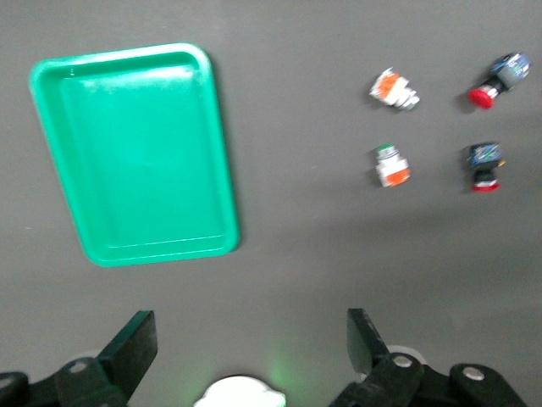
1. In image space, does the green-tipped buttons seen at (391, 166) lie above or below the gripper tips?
above
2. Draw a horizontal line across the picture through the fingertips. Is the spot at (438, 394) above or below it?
below
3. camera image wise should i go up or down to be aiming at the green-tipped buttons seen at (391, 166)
up
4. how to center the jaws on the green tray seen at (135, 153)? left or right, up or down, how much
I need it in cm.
left 21.3 centimeters; up 11.6 centimeters
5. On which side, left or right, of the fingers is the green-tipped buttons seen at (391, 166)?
right
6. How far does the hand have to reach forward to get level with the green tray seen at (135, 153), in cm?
37.7 centimeters
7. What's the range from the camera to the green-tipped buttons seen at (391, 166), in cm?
51.0 centimeters
